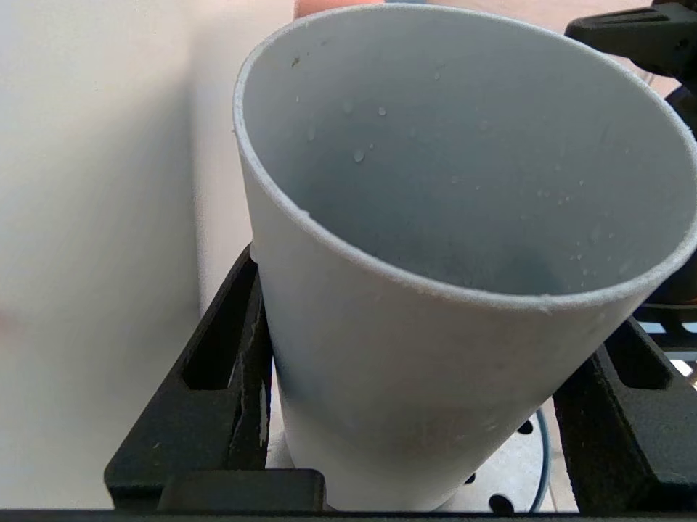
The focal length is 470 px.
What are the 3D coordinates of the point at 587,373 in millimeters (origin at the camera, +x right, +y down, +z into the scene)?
(43, 20, 84)

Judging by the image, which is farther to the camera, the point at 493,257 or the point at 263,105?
the point at 493,257

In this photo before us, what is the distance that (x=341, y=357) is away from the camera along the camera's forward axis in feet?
0.224

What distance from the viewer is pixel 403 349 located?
60mm

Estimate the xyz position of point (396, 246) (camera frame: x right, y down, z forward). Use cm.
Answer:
(1.4, -0.4, 13.6)

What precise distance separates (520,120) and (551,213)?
0.022 m

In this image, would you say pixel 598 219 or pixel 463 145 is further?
pixel 463 145

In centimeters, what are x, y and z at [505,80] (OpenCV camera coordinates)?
(3.4, -3.9, 10.2)

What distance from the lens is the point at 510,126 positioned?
0.107 meters

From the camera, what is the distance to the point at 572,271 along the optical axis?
10.0 centimetres

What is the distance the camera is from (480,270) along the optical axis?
129 millimetres

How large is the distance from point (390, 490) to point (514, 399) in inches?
1.79

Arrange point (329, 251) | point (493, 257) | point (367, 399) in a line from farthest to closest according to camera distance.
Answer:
point (493, 257), point (367, 399), point (329, 251)

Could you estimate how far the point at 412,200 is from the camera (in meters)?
0.128

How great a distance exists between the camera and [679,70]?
0.281 m

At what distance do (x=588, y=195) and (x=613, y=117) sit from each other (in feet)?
0.051

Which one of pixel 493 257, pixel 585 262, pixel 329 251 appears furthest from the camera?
pixel 493 257

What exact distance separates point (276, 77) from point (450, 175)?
0.055 meters

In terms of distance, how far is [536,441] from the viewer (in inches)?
6.46

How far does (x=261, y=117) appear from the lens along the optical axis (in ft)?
0.268

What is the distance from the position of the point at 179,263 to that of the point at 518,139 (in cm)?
8.0

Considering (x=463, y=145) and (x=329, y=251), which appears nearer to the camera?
(x=329, y=251)

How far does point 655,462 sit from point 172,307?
0.308 ft
